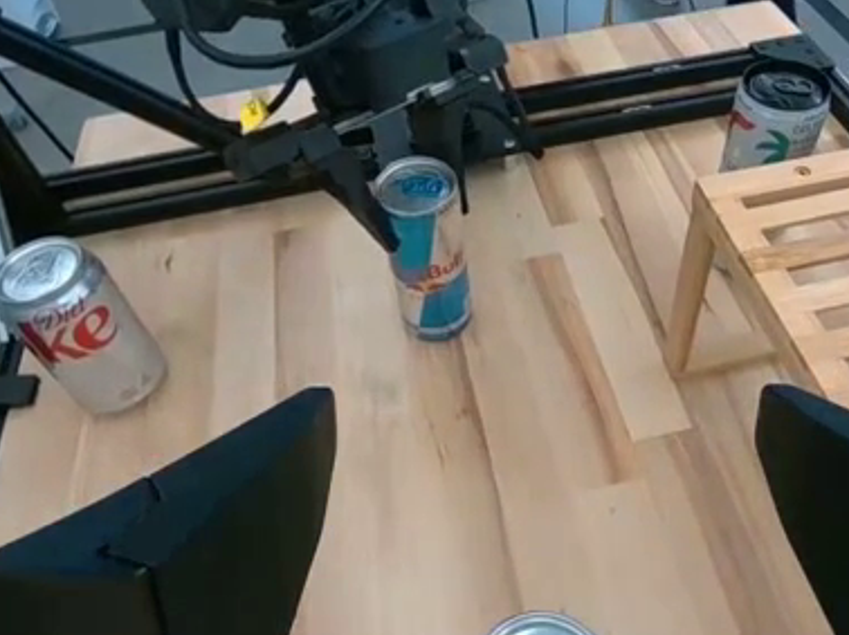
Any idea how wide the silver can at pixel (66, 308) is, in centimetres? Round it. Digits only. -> 6
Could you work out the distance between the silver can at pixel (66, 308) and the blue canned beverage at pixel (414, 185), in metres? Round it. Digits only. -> 0.22
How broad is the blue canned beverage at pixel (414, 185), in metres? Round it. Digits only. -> 0.05
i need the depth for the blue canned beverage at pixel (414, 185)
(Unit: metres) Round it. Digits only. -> 0.45
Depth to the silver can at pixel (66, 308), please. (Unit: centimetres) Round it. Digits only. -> 44
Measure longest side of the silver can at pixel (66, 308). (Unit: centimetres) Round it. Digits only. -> 13
